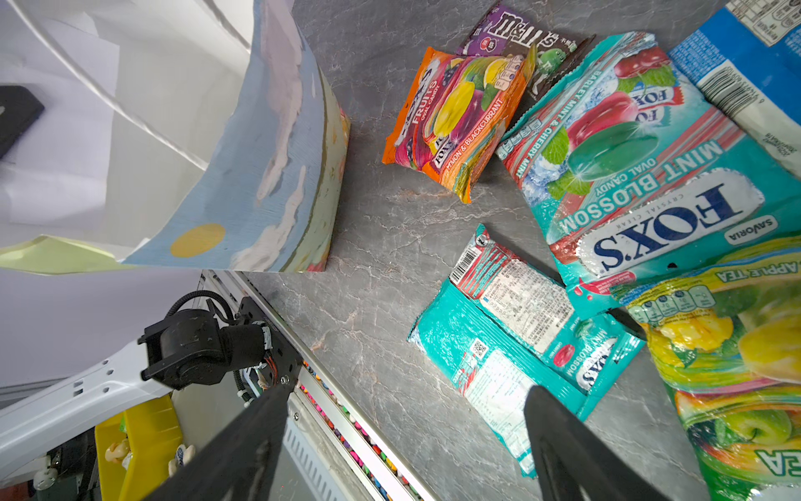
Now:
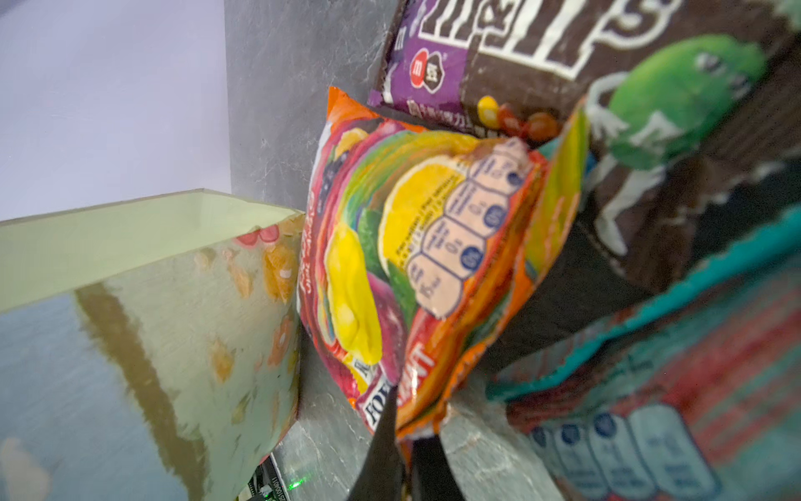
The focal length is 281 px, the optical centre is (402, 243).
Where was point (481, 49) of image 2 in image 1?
[511, 41]
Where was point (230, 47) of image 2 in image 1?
out of view
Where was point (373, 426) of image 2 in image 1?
[439, 163]
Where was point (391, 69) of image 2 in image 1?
[470, 41]
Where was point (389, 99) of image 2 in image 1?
[467, 51]
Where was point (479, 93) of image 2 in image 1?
[508, 53]
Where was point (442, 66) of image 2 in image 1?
[496, 43]
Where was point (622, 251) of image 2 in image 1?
[536, 93]
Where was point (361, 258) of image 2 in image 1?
[466, 84]
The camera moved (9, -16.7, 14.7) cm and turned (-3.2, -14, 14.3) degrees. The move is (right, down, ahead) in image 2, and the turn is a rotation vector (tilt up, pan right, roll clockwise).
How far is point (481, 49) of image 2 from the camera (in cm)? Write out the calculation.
In image 1: (511, 41)
Lens distortion: small, but non-square pixels can throw off triangulation
Estimated depth ≈ 7.6 cm
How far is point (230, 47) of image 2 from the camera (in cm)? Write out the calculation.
In image 1: out of view, so can't triangulate
Estimated depth ≈ 41.0 cm
